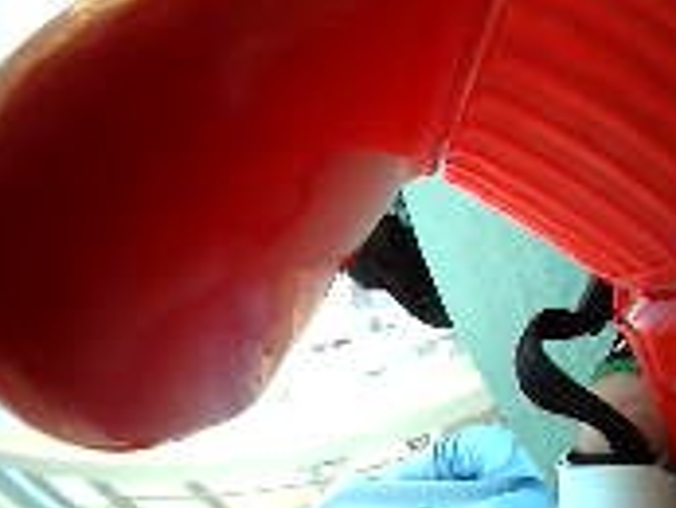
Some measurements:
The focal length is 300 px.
> How far is pixel 541,271 located from pixel 494,466? Report lengths in centimeters.
34.9
> depth of pixel 380,248
Report lengths in centimeters.
78.6
> In terms of distance from the camera, does pixel 529,306 exceed pixel 552,252? (Y/N)
Y.
> Would pixel 498,318 be more than 15 cm from the camera in this shot? (Y/N)
Y.
